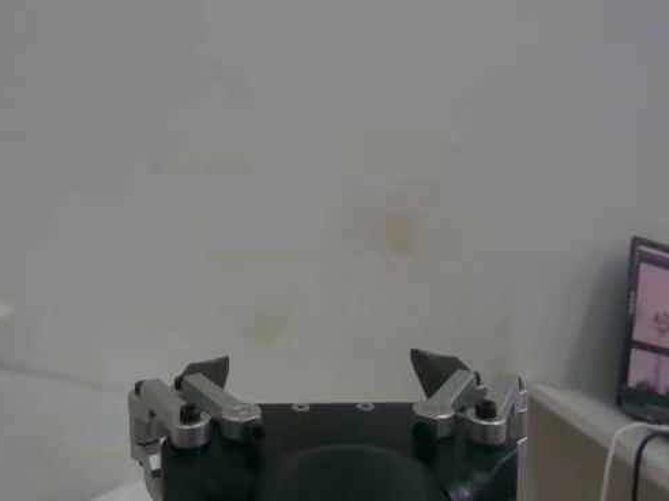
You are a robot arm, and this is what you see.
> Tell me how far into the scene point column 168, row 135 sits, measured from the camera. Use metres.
0.605 metres
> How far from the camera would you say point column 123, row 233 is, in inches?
23.8 inches
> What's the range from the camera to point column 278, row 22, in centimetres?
61.3 centimetres
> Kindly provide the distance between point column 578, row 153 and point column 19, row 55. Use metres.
0.806 metres
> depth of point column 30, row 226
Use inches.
22.9 inches
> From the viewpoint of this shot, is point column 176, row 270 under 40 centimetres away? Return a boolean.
False
